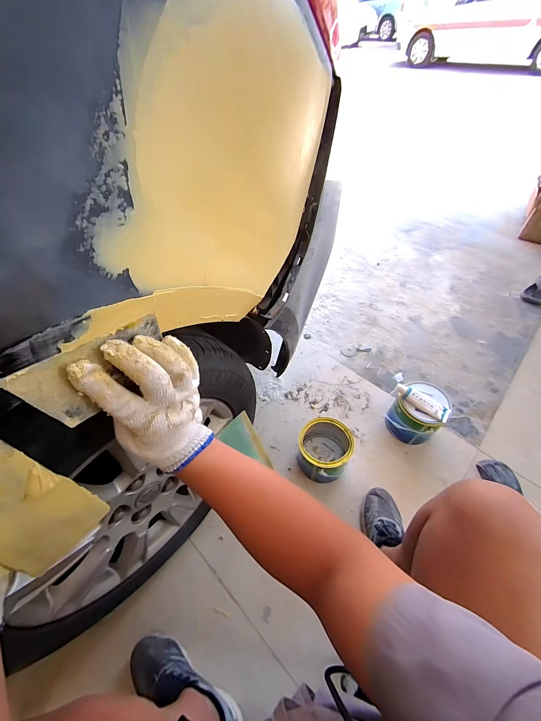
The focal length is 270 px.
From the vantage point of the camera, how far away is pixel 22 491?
0.25m

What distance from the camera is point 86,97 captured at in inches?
8.17

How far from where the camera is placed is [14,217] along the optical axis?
189 millimetres

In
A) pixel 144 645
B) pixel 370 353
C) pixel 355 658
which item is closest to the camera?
pixel 355 658

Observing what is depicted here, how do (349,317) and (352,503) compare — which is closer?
(352,503)

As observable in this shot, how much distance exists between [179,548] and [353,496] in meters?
0.52

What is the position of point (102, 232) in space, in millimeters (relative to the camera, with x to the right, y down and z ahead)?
(-143, -109, 235)

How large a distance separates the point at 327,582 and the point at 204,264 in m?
0.36

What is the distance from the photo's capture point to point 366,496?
0.81 meters

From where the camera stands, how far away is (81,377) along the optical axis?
236 millimetres

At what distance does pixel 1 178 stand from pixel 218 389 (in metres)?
0.41

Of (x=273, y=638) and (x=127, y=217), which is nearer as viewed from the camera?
(x=127, y=217)

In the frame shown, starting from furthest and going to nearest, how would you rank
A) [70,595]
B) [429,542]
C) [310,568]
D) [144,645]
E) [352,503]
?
[352,503]
[144,645]
[70,595]
[429,542]
[310,568]

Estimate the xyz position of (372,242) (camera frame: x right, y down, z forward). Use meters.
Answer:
(0.625, -0.720, 1.679)

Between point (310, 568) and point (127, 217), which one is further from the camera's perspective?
point (310, 568)

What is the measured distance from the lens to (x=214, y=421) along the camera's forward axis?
63.8cm

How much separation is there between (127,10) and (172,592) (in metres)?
1.00

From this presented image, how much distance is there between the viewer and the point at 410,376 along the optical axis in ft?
3.54

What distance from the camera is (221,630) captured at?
2.173 ft

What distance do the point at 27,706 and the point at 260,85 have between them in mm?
1244

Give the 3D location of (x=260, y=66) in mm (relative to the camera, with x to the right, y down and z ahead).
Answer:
(-13, -379, 354)

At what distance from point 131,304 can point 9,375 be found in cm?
10.8

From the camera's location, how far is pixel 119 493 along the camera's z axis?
473 mm
